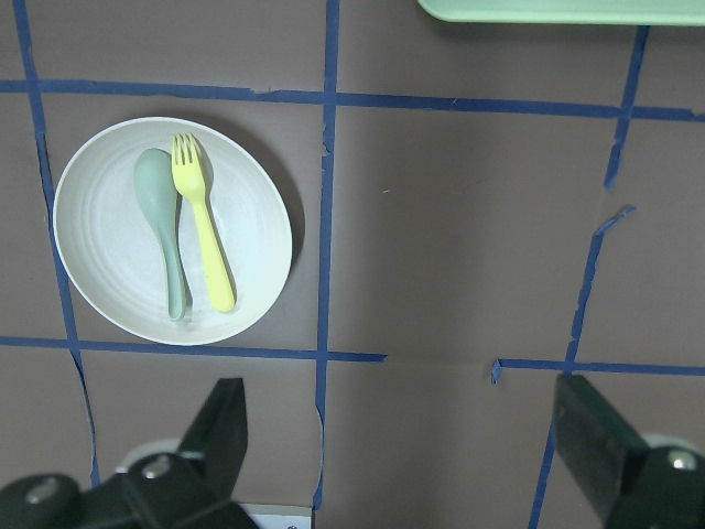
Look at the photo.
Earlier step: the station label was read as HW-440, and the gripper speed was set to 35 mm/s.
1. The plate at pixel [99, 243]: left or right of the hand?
left
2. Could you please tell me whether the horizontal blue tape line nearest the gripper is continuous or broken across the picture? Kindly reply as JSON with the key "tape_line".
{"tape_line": "broken"}
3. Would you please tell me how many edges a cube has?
Twelve edges.
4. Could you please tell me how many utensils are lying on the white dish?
Two utensils.
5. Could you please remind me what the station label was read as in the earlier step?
HW-440
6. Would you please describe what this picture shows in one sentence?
A robot gripper is above a brownish-grey surface marked with blue tape lines, where a white plate holds a green spoon and a yellow fork, and part of a pale green object is visible at the top edge.
